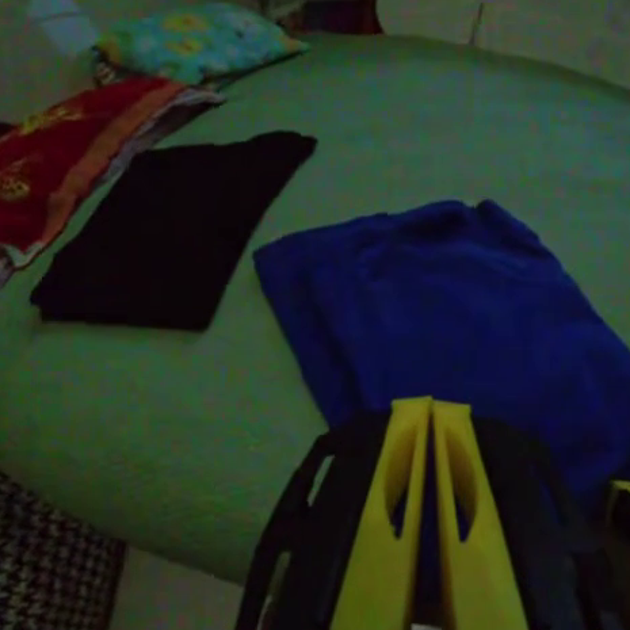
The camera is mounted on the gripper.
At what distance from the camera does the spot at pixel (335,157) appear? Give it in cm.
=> ~78.9 cm
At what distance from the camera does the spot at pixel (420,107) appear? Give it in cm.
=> ~99.6 cm
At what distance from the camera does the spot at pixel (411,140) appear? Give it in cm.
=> ~83.0 cm
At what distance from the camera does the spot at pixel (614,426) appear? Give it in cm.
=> ~30.6 cm
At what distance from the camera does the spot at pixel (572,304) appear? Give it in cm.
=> ~42.4 cm
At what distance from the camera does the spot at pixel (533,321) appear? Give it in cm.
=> ~41.6 cm
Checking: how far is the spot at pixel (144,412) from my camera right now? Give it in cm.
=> ~47.6 cm
